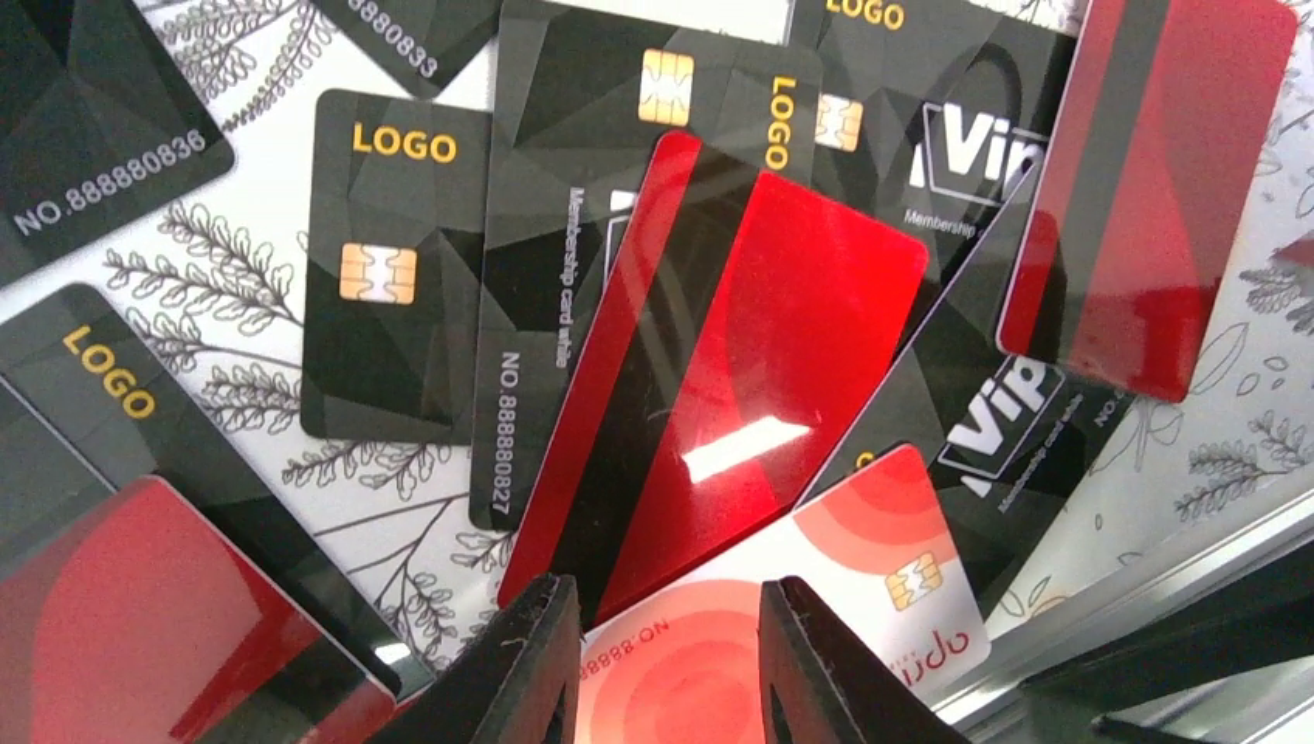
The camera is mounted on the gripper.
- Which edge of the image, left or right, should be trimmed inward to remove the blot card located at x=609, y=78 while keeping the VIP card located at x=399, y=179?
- right
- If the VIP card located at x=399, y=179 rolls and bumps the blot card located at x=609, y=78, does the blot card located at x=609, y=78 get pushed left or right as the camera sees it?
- right
